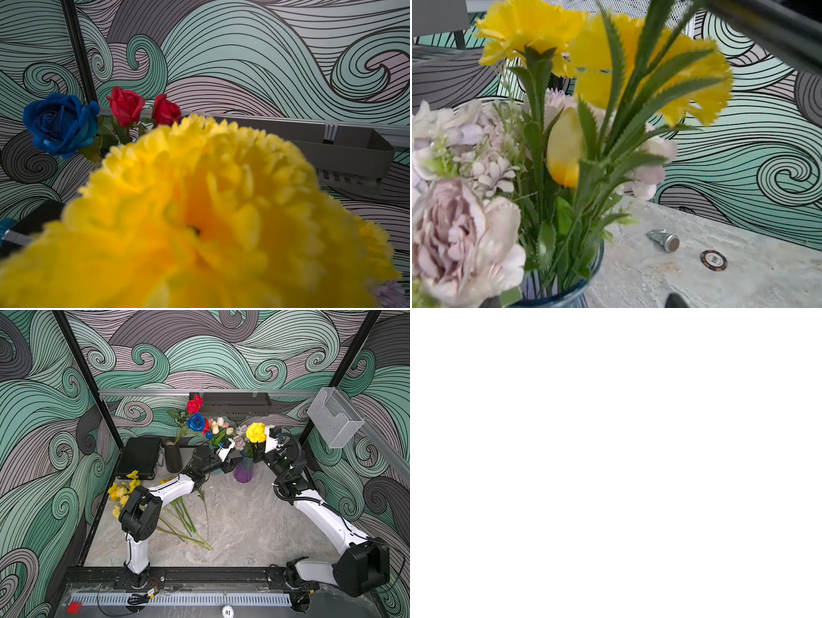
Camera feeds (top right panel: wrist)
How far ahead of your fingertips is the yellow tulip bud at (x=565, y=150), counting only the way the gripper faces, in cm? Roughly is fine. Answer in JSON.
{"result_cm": 8}

